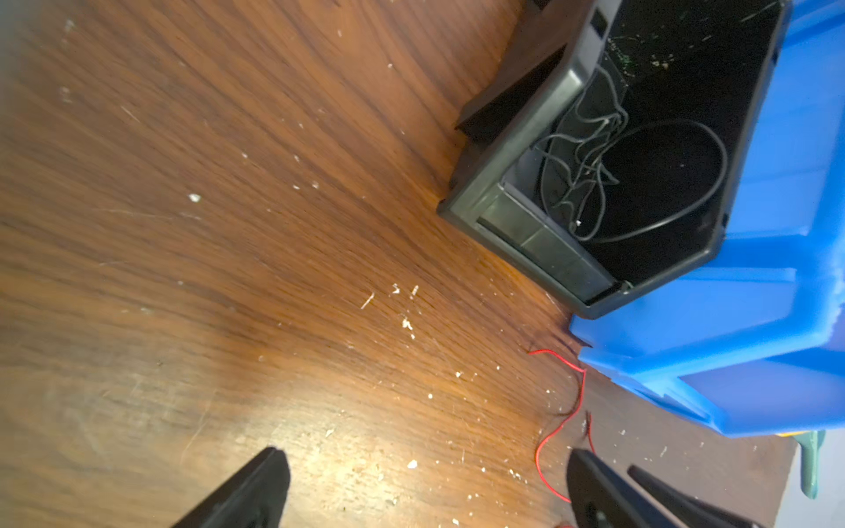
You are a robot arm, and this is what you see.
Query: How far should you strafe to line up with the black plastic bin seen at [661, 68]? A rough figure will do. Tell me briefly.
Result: 16 centimeters to the right, approximately.
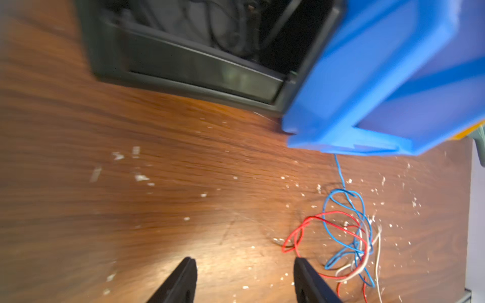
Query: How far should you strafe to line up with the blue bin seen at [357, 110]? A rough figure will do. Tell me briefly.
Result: 7 centimeters to the right, approximately.
